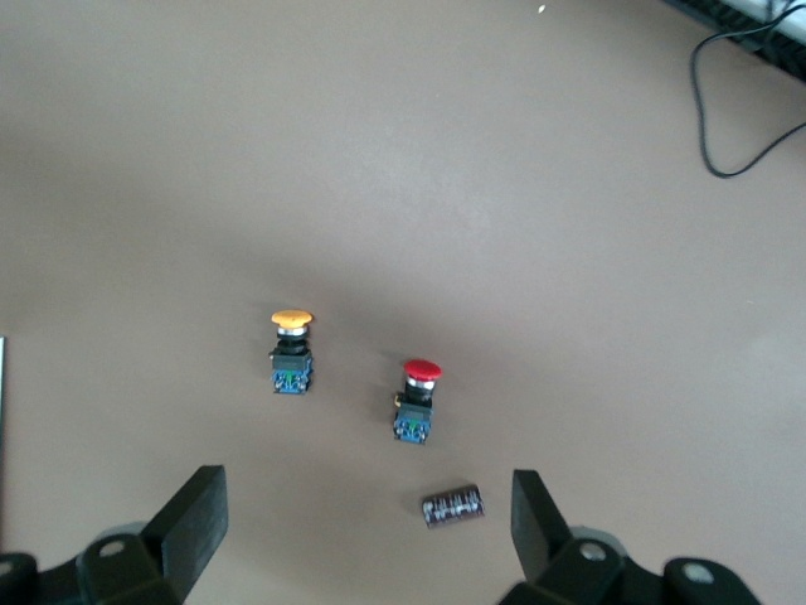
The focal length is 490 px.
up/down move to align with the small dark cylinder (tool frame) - down 7 in
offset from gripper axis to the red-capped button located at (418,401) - right 1 in, down 3 in
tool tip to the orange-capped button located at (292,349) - 13 in
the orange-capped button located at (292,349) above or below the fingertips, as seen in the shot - above
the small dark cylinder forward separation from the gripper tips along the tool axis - 13 in
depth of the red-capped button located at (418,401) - 19 in
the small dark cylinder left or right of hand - right
